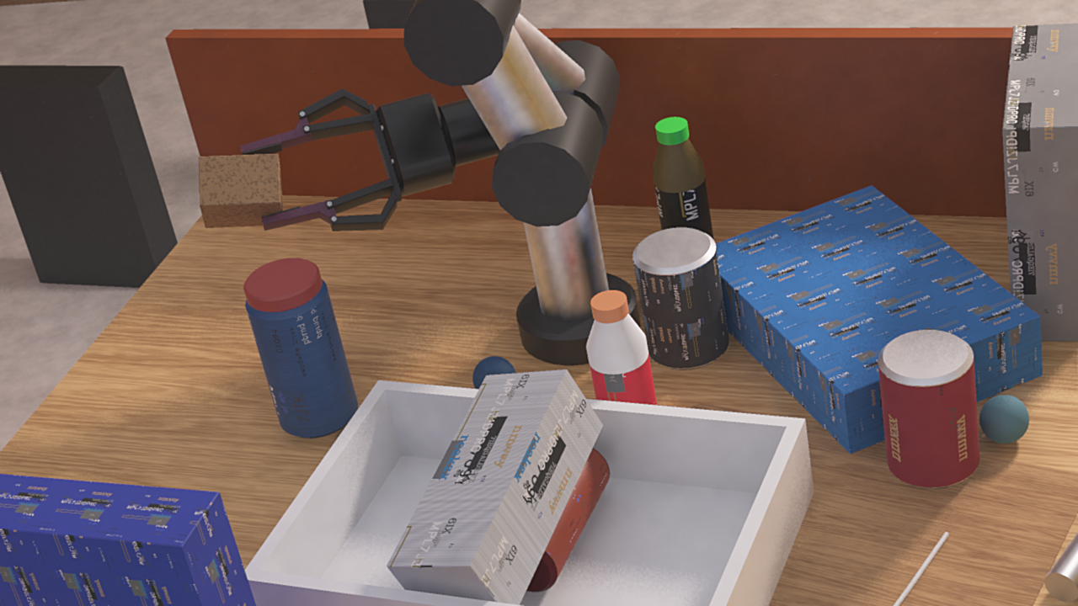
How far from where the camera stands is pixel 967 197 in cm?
194.1

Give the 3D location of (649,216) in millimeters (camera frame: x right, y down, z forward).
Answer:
(112, -88, 2051)

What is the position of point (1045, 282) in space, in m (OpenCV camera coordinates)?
(0.433, -0.018, 1.729)

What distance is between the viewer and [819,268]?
1803mm

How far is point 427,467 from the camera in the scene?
1.754 metres

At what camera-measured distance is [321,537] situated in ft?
5.406

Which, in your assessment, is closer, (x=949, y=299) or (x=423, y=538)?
(x=423, y=538)

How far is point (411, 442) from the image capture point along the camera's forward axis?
69.34 inches

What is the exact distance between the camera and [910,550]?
1.566 metres

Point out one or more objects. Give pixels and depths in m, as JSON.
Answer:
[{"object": "box", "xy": [498, 489], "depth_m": 1.515}, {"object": "ball", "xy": [1004, 419], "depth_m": 1.632}]

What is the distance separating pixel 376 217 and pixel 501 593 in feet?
1.571

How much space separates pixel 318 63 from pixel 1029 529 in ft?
3.006

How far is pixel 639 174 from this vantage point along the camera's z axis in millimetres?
2049

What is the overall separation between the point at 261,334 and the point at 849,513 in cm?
53.2

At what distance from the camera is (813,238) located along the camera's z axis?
1847 mm

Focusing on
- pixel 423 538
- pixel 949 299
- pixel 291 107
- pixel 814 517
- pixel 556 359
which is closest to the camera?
pixel 423 538

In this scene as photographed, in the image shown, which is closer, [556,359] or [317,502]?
[317,502]

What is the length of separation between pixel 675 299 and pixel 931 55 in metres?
0.345
